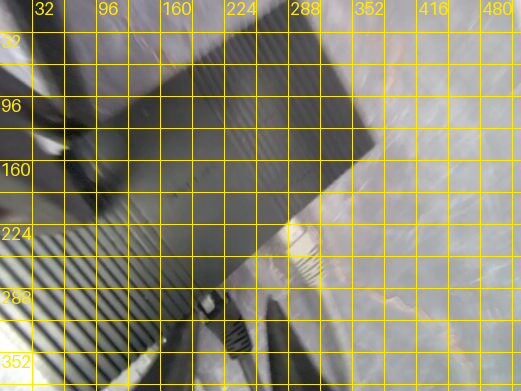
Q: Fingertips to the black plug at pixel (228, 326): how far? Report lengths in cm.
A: It's 0.6 cm.
